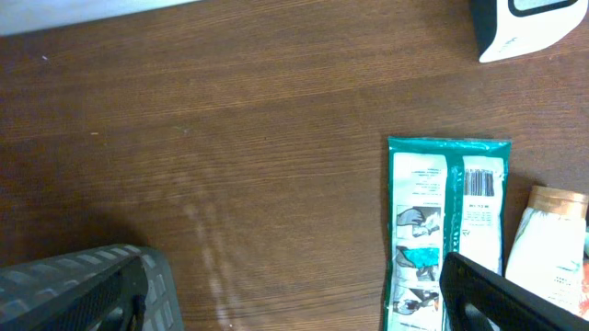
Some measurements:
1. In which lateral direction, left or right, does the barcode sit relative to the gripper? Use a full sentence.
Horizontally, the barcode is offset from the gripper to the right.
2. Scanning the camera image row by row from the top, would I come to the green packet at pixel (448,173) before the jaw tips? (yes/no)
Yes.
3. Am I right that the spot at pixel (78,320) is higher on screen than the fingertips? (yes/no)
No.
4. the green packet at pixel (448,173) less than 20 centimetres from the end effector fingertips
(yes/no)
no
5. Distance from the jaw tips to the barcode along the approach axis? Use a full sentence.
To be level with the barcode, the gripper must still advance 23.4 centimetres.
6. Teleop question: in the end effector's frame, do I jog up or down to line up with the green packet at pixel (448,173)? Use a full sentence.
To aim directly at the green packet at pixel (448,173), the end effector must shift, in its own frame, down.
